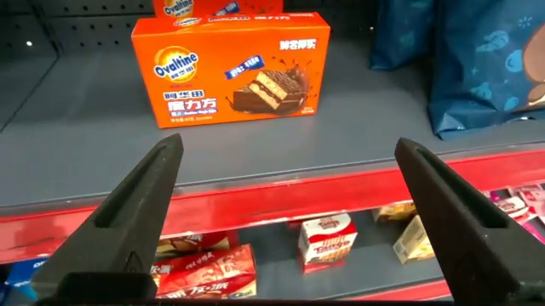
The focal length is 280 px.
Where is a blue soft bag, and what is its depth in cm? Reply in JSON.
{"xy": [489, 76], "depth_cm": 27.8}
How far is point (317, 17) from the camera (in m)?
0.280
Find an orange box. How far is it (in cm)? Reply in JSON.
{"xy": [232, 67], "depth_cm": 27.6}
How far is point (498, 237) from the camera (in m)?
0.073
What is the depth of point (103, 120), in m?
0.319
